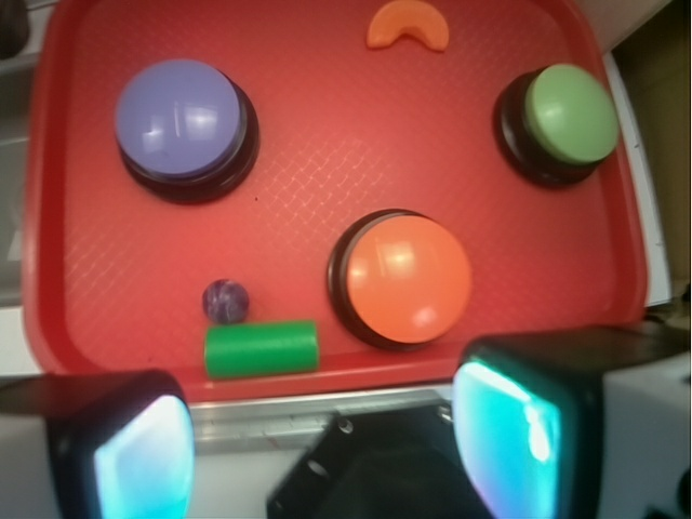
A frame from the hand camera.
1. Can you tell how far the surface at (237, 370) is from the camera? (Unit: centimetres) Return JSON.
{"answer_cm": 20}
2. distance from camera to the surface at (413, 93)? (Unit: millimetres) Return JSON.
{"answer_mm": 248}
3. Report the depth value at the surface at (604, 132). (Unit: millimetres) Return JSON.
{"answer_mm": 232}
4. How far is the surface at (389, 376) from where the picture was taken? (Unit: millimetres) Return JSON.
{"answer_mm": 212}
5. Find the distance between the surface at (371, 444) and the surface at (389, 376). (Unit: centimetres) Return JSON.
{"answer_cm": 4}
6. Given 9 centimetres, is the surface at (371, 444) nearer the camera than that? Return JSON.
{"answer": false}
